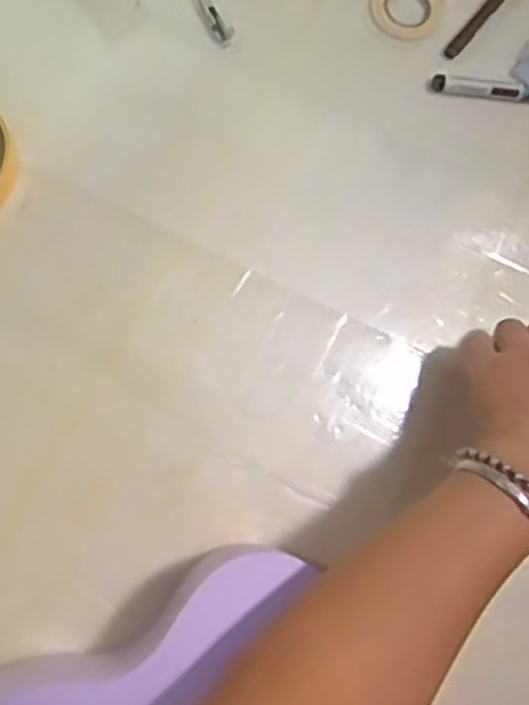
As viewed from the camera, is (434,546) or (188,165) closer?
(434,546)

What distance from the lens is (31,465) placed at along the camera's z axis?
47.7 cm

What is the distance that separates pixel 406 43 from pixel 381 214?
0.135 metres

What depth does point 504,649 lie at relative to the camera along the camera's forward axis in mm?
501

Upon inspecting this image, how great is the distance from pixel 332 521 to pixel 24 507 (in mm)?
185

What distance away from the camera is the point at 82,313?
49.4 cm

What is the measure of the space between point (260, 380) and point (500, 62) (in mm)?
299

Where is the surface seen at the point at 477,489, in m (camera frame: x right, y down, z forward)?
(0.100, 0.063, 0.398)

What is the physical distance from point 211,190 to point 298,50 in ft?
0.434

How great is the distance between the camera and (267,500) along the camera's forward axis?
1.618ft

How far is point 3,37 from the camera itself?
51.3 centimetres

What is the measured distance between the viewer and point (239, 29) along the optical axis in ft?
1.773

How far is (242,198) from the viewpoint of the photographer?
0.516 metres

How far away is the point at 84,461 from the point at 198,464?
0.233ft

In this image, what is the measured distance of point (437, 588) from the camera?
1.241 feet

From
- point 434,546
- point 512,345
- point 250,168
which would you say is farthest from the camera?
point 250,168

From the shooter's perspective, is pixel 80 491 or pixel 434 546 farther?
pixel 80 491

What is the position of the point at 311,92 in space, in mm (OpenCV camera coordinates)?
(34, -187, 543)

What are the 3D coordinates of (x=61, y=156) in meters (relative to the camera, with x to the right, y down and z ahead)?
(-0.139, -0.134, 0.506)

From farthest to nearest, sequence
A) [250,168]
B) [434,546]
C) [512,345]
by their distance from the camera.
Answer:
[250,168], [512,345], [434,546]

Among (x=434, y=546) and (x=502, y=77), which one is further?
(x=502, y=77)

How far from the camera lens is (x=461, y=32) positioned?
559mm

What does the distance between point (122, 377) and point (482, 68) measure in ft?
1.133
